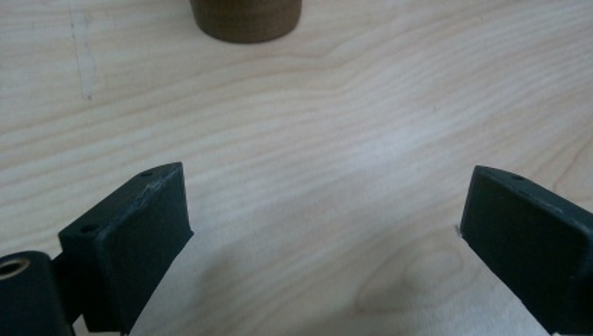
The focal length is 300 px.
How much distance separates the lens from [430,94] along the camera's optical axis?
6.12 inches

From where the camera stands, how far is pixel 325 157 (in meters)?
0.134

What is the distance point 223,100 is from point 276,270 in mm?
87

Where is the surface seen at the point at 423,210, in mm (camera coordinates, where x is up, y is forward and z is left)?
(-17, 122, -51)

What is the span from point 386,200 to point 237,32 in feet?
0.392

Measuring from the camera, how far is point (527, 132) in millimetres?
145

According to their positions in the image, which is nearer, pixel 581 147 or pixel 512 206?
pixel 512 206

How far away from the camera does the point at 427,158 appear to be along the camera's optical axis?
0.135 metres

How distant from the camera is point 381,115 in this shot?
147 millimetres

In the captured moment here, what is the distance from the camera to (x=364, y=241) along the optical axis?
11.5cm

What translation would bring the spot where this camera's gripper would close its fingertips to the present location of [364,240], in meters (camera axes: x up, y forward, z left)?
(-0.020, 0.002, -0.016)

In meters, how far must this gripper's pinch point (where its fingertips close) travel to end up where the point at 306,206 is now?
0.013

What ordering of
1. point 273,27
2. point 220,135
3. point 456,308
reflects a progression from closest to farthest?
point 456,308
point 220,135
point 273,27

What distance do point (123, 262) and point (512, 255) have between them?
86mm

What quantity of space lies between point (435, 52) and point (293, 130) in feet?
0.328

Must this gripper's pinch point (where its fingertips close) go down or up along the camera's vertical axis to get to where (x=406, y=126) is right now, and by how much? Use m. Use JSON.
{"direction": "up", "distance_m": 0.027}

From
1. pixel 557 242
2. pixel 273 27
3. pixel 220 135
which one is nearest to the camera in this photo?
pixel 557 242

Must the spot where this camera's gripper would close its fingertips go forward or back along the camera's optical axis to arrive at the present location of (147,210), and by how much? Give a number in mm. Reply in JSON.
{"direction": "back", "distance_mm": 45}

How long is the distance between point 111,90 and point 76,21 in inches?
2.72

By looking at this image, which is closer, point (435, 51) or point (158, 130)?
point (158, 130)

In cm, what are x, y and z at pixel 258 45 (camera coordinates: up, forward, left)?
(7.0, 17.2, 2.2)

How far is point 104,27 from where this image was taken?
0.178 meters

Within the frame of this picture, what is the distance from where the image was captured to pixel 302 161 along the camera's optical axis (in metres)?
0.133

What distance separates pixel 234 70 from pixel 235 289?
0.360 ft

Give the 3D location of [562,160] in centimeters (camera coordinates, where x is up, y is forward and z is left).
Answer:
(0.4, 13.7, -12.1)

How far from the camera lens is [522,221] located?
6.7 cm
